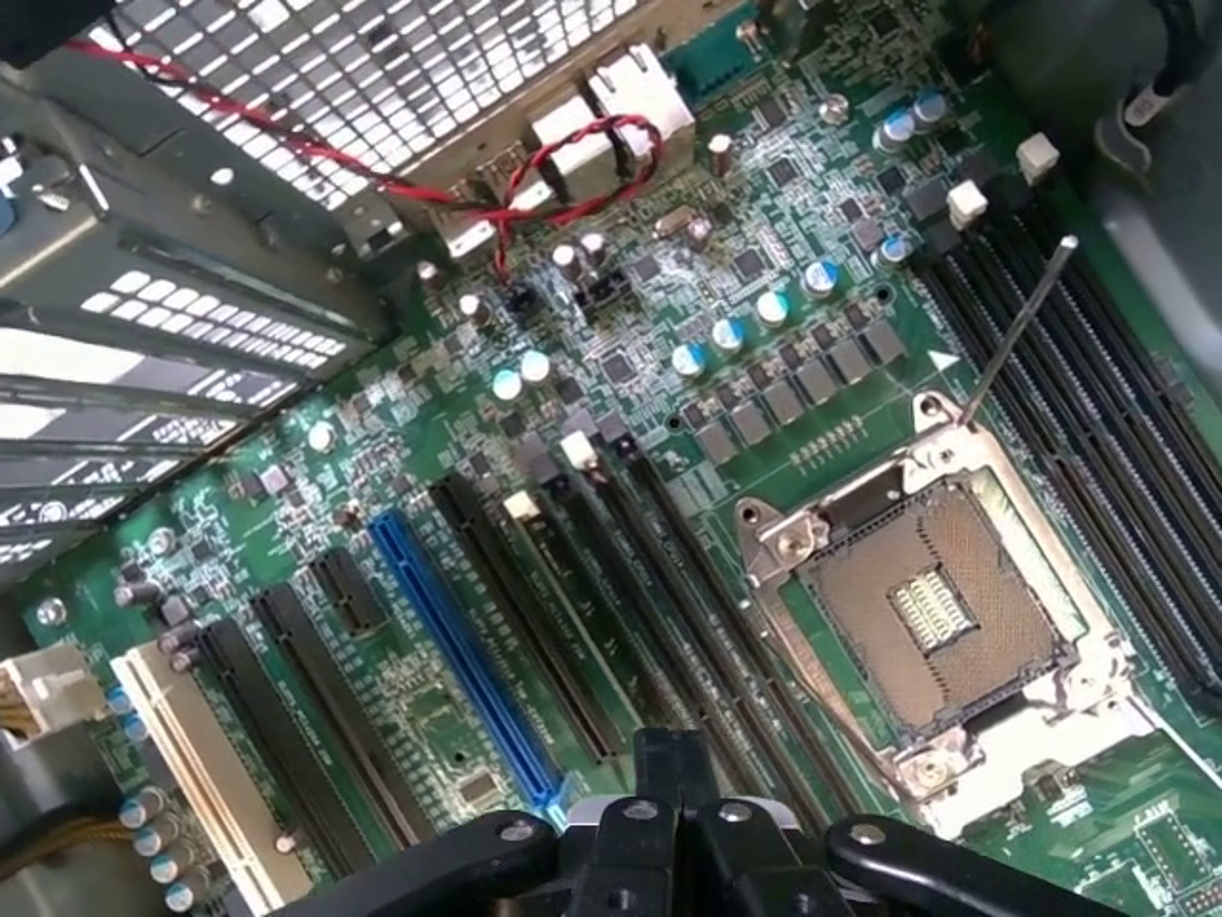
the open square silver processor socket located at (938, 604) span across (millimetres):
79
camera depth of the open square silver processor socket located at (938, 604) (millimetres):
204
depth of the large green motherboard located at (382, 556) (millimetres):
208
